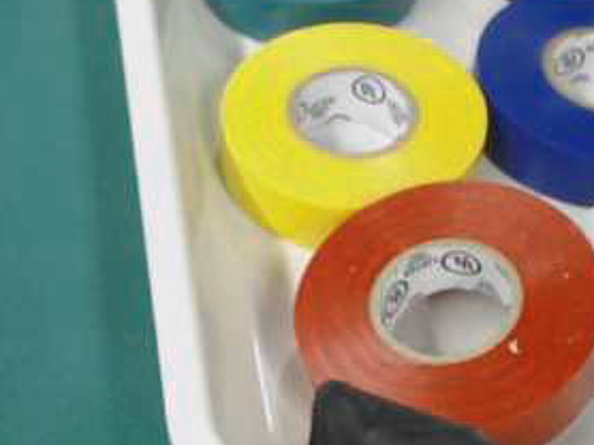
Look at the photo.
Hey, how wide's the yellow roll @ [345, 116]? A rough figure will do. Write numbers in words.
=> seventy-seven millimetres
